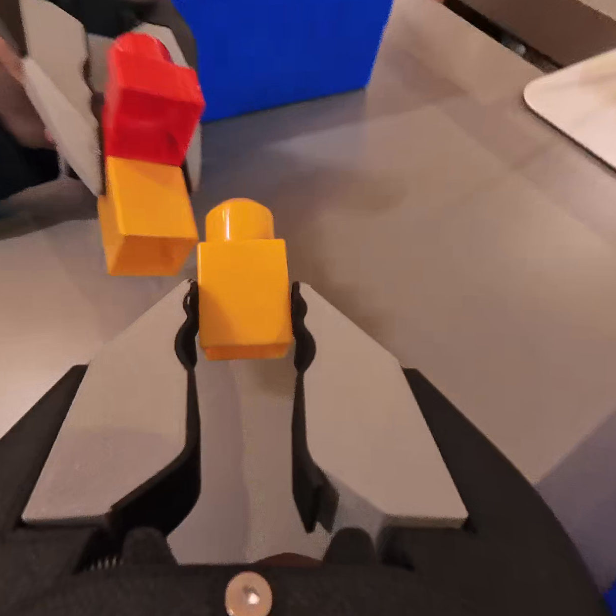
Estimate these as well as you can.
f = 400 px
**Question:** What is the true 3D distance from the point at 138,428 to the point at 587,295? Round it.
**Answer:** 29 centimetres

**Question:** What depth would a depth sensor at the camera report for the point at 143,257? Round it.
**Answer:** 16 centimetres

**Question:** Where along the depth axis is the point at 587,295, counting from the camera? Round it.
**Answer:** 28 centimetres

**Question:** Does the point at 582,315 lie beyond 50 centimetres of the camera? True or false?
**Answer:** false

